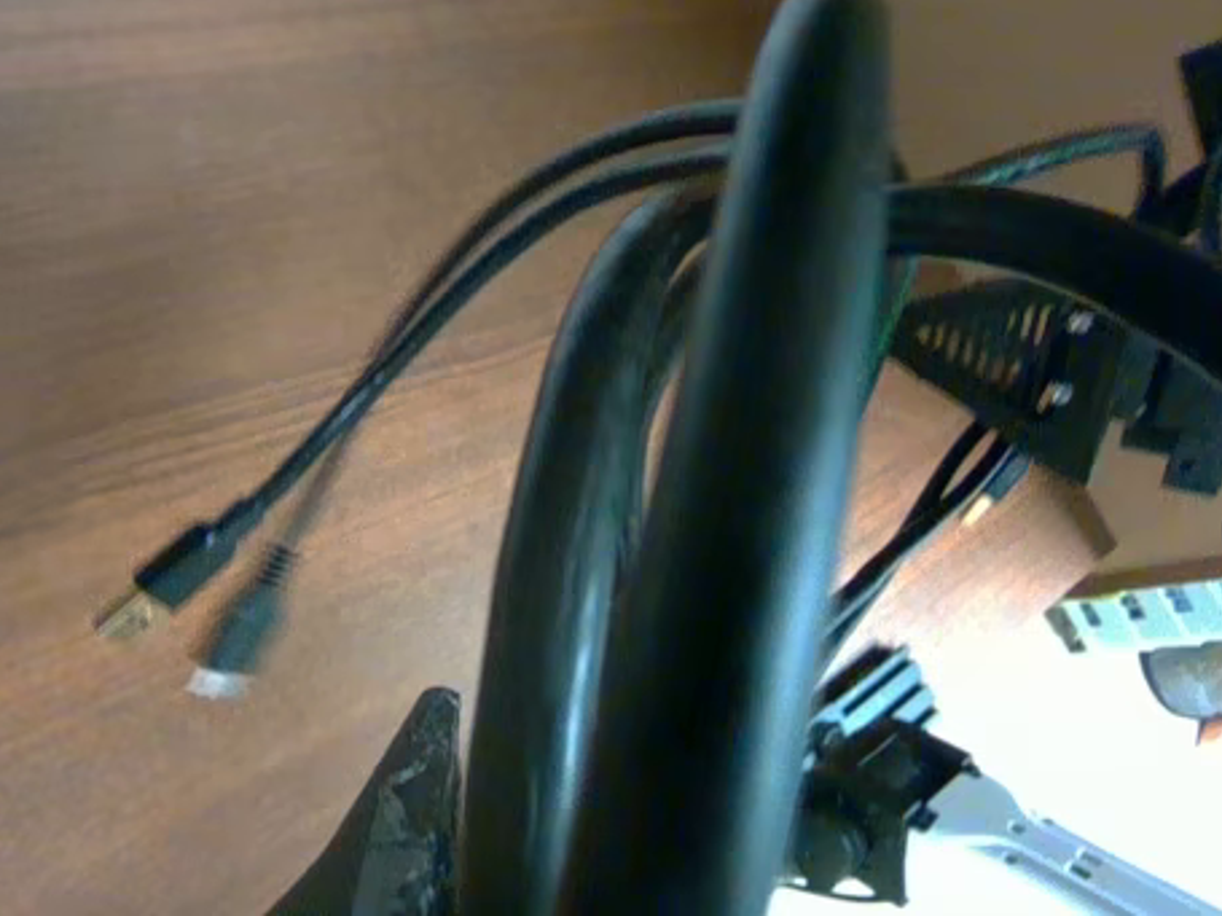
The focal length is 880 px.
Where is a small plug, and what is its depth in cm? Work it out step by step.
Pixel: (253, 619)
Edge pixels: (212, 697), (289, 549)
Apparent span = √((289 - 212)² + (697 - 549)²) = 167 px
Physical span ≈ 9.1 cm
Depth = focal length × physical span / apparent span = 880 × 9.1 / 167 = 48.0 cm
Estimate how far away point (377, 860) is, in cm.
6.1
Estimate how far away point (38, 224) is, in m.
0.52
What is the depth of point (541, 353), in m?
0.65
